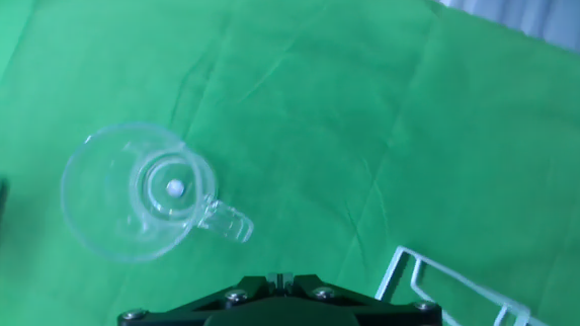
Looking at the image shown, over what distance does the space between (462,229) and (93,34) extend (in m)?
0.39

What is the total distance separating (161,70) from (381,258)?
0.885 feet

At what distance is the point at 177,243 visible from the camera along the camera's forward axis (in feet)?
1.38

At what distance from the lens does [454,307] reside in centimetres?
42.5

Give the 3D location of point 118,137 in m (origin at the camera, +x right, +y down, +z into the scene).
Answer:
(-0.159, -0.024, 0.426)

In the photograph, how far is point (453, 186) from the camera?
0.43 m

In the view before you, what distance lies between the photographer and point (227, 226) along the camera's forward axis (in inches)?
16.72

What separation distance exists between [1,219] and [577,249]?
53.1 cm

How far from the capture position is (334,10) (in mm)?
431

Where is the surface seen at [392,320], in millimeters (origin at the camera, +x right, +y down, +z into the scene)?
(29, 45, 132)

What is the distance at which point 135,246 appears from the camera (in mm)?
423

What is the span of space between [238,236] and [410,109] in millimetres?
200

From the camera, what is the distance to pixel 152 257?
0.42 meters

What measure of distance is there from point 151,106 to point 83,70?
71mm

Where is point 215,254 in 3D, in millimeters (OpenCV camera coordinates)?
(-69, 85, 424)

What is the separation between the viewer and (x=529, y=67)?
1.412ft

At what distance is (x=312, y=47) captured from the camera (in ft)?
1.41

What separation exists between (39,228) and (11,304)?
7.3 cm
